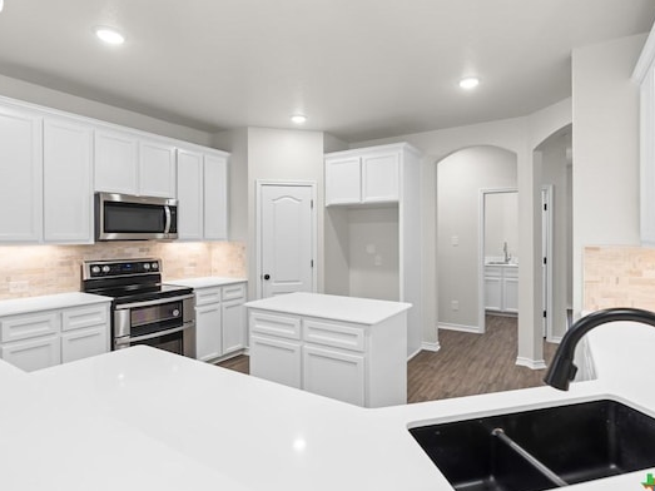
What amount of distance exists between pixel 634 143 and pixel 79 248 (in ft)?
14.7

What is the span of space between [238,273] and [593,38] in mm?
3967

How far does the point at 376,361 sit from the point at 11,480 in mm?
1935

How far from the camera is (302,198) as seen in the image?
4676 mm

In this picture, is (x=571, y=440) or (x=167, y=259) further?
(x=167, y=259)

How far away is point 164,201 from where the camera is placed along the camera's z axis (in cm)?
402

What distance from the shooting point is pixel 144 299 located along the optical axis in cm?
361

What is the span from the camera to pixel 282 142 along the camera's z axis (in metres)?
4.65

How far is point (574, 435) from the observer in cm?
120

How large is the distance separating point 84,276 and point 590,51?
4.43m

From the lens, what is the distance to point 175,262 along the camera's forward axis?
4.55 meters

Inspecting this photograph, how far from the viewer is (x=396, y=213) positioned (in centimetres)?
491

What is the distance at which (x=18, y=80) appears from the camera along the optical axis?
325 centimetres

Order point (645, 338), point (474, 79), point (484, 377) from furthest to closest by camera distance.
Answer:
1. point (484, 377)
2. point (474, 79)
3. point (645, 338)

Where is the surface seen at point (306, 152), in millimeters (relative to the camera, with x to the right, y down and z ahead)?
(-251, -1133, 4709)

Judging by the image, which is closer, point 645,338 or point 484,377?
point 645,338

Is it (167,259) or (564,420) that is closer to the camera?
(564,420)

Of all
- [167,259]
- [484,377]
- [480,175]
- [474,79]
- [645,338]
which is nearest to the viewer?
[645,338]

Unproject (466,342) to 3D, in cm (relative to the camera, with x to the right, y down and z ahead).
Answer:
(185, 129, 504)

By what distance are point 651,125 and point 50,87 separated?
14.2ft

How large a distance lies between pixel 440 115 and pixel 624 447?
3.54 m

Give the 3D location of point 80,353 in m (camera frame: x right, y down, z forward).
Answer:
(-1.95, 0.86, 3.18)

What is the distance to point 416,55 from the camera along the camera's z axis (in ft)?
8.88
